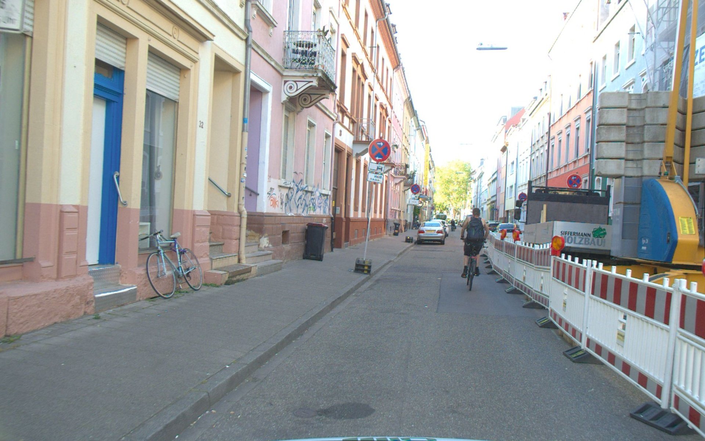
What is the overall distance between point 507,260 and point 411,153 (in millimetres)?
54094

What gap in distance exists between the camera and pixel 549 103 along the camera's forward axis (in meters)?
47.5

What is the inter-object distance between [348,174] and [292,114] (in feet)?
32.9

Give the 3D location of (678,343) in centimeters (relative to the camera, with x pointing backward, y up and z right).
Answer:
(-471, -96, 254)

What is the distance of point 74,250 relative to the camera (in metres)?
6.69

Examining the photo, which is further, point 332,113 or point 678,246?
point 332,113

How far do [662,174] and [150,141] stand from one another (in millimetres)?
8784

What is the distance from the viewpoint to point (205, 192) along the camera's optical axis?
10.3 metres

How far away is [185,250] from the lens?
9407 millimetres

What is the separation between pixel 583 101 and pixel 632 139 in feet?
86.7

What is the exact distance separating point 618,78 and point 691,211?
21284mm

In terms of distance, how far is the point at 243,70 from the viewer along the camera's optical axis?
11.9 m

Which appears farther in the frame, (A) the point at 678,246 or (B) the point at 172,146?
(B) the point at 172,146

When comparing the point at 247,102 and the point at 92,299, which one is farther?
the point at 247,102

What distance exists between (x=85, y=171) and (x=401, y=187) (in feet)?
153

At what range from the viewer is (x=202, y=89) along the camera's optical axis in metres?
10.0

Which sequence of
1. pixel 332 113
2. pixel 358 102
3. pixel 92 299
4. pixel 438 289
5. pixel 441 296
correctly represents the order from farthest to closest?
pixel 358 102 → pixel 332 113 → pixel 438 289 → pixel 441 296 → pixel 92 299

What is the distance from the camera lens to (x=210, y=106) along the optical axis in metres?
10.4

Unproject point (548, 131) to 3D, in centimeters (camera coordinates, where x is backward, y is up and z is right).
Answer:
(-4645, 636, 1488)

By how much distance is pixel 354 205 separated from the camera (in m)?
27.0

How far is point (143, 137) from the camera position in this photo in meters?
9.53

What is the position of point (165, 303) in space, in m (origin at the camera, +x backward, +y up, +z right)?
(-7.83, -1.09, -2.55)

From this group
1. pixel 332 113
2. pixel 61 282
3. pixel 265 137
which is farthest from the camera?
pixel 332 113
